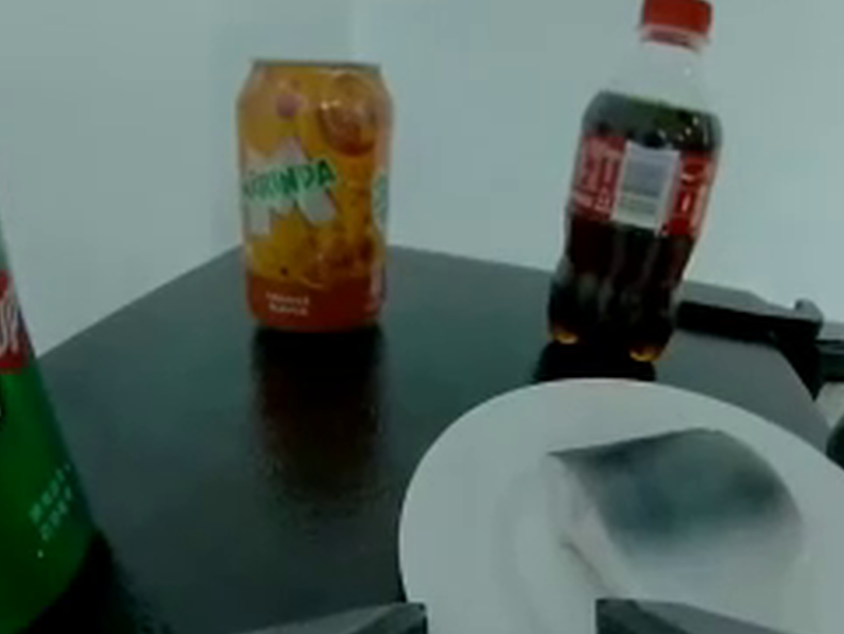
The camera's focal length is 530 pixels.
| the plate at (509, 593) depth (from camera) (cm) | 12.7 |
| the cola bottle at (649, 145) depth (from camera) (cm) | 19.2 |
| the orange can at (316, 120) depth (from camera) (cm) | 18.2 |
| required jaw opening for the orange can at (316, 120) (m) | 0.058 |
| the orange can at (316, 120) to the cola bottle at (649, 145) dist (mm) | 126 |
